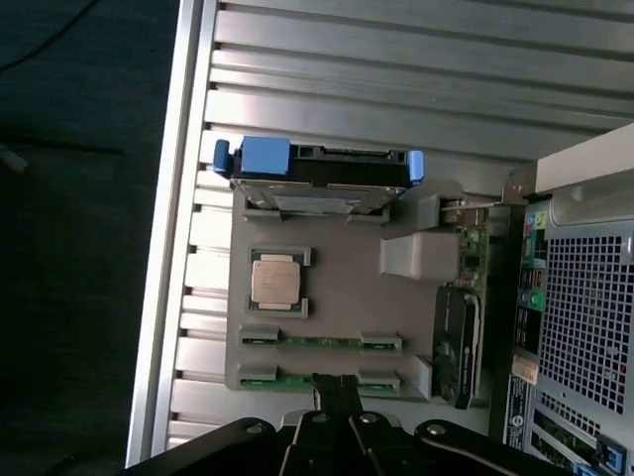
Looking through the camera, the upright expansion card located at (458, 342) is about 0.30 m away.
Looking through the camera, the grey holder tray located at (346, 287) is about 0.37 m away.
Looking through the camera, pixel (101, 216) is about 1.22 m away.
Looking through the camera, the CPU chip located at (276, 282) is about 0.35 m away.
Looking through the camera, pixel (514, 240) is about 0.36 m away.
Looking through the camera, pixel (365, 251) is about 0.37 m away.
